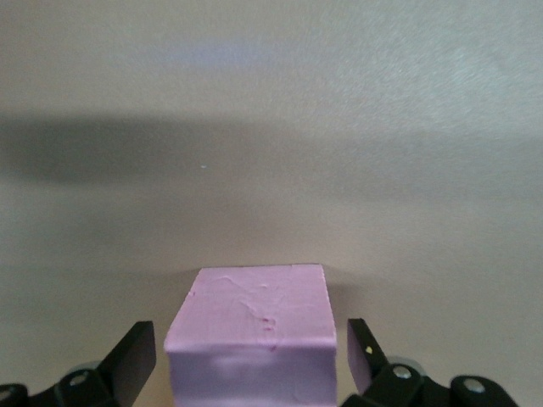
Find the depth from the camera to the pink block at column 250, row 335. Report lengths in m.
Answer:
Estimated at 0.114 metres.
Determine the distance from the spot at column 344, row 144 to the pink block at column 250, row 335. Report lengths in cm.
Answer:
Looks like 9.1 centimetres.
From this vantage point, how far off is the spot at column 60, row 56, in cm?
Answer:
14.5 centimetres or so.
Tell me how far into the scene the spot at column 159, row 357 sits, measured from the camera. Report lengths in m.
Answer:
About 0.189 metres from the camera.
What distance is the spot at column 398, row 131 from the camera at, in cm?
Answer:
The spot at column 398, row 131 sits about 14.9 centimetres away.
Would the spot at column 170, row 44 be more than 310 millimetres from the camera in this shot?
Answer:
no
